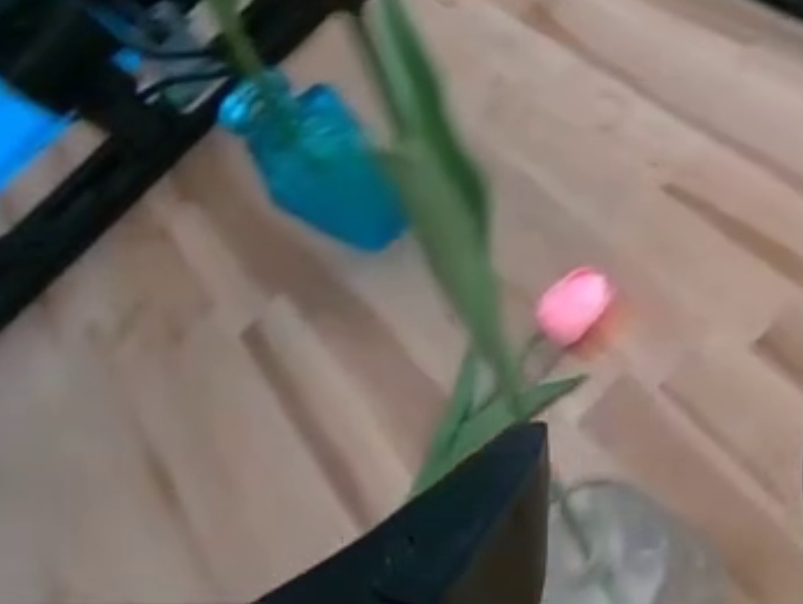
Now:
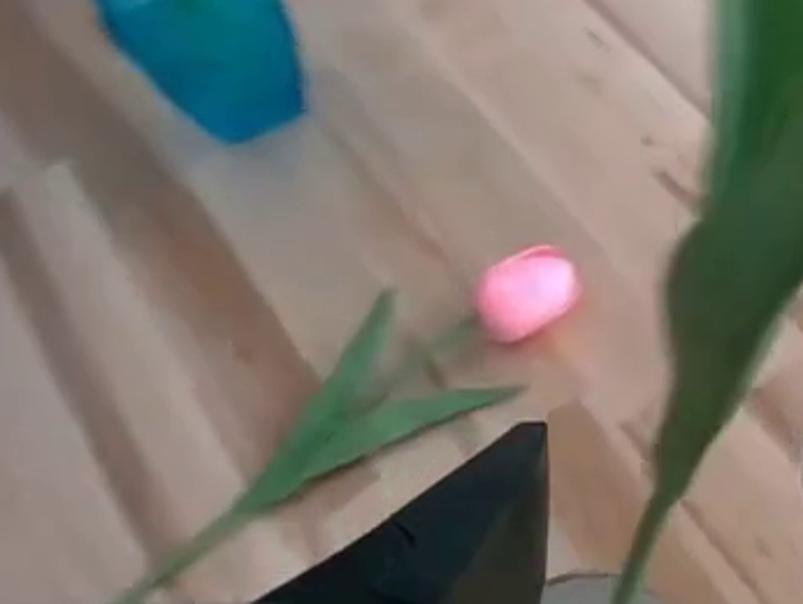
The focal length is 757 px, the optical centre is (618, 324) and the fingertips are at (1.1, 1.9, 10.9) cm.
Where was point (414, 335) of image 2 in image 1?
[504, 354]
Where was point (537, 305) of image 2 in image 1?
[580, 312]
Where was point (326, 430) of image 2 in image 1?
[456, 434]
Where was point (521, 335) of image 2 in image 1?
[576, 337]
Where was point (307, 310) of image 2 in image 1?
[437, 355]
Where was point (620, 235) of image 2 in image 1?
[642, 243]
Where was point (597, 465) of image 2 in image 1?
[647, 419]
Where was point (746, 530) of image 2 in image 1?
[767, 448]
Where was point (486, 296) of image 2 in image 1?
[543, 316]
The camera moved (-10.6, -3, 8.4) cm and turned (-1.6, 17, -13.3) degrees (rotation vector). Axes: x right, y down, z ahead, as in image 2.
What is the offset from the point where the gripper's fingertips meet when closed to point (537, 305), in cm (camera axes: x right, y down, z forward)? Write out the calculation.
Same point in image 1: (580, 312)
Lens distortion: small
Corrected for the turn = (580, 312) rotated by (1.6, -17, 13.3) degrees = (353, 253)
Parallax in x = 353 - 537 = -184 px
Pixels from centre = 353 - 618 = -265 px
Depth = (focal length · move right - pixels from centre · move ahead) / parallax = (757 · (-10.6) - (-265) · 8.4) / (-184) = (-8024.2 - (-2226)) / (-184) = -5798.2 / (-184) = 31.5 cm
Right of the camera = (x - centre x) · depth / focal length = (537 - 618) · 31.5 / 757 = -3.4 cm
Down from the camera = (y - centre y) · depth / focal length = (305 - 324) · 31.5 / 757 = -0.8 cm
From the fingertips = (right, down, depth) - fingertips = (-3.4, -0.8, 31.5) - (1.1, 1.9, 10.9) = (-4.5, -2.7, 20.6) cm
Between the fingers? no
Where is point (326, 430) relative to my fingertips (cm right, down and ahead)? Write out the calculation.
Same point in image 1: (456, 434)
Lens distortion: small
Corrected for the turn = (456, 434) rotated by (1.6, -17, 13.3) degrees = (178, 352)
Parallax in x = 178 - 326 = -148 px
Pixels from centre = 178 - 618 = -440 px
Depth = (focal length · move right - pixels from centre · move ahead) / parallax = (757 · (-10.6) - (-440) · 8.4) / (-148) = (-8024.2 - (-3696)) / (-148) = -4328.2 / (-148) = 29.2 cm
Right of the camera = (x - centre x) · depth / focal length = (326 - 618) · 29.2 / 757 = -11.3 cm
Down from the camera = (y - centre y) · depth / focal length = (430 - 324) · 29.2 / 757 = 4.1 cm
From the fingertips = (right, down, depth) - fingertips = (-11.3, 4.1, 29.2) - (1.1, 1.9, 10.9) = (-12.4, 2.2, 18.3) cm
Between the fingers? no
